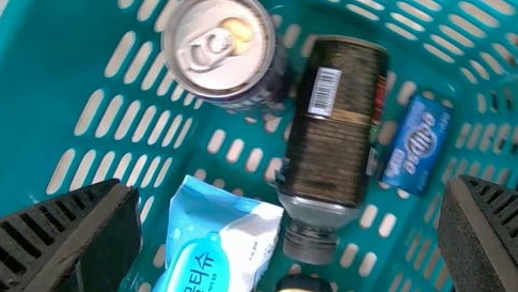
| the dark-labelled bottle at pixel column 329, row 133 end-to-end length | 17 cm |
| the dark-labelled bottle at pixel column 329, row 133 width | 6 cm |
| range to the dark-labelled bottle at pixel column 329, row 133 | 29 cm |
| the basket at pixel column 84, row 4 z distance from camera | 17 cm |
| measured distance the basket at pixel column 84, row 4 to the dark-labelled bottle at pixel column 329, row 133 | 16 cm |
